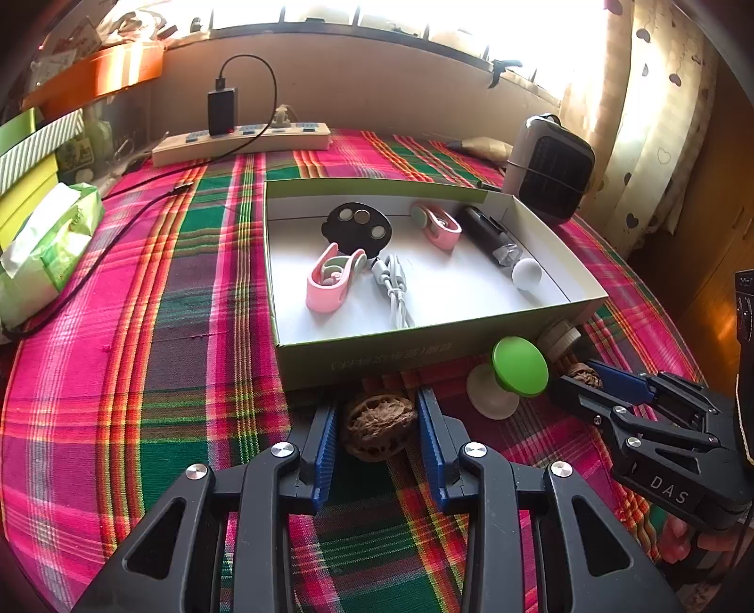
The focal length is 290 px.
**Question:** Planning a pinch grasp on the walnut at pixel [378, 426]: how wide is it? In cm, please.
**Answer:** Maybe 2.7cm.

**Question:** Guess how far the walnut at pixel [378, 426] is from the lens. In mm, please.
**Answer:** Somewhere near 99mm.

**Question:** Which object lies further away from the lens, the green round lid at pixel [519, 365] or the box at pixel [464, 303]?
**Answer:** Looks like the box.

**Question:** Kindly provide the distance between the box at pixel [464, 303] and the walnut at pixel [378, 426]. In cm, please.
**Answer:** 11.6cm

